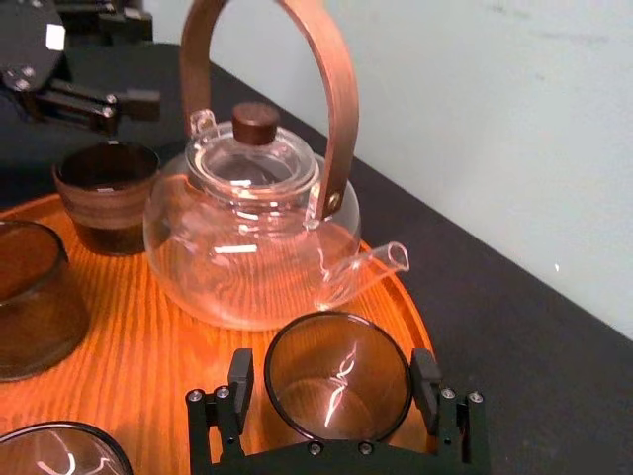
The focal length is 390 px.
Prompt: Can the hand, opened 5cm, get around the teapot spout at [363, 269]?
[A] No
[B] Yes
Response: [B] Yes

